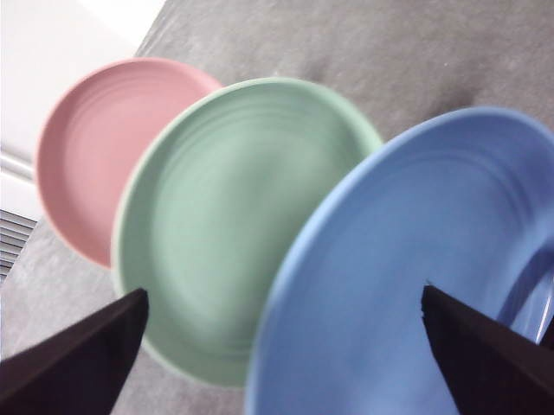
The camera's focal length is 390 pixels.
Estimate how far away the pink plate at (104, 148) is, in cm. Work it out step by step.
True span: about 17.2 cm
Opposite edges: (55, 230), (160, 59)
Span in the image = sqrt((160 - 55)^2 + (230 - 59)^2) = 201 px
Depth = focal length * true span / span in the image = 390 * 17.2 / 201 = 33.4 cm
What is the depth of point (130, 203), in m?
0.21
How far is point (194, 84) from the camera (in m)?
0.36
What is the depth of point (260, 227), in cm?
26.4
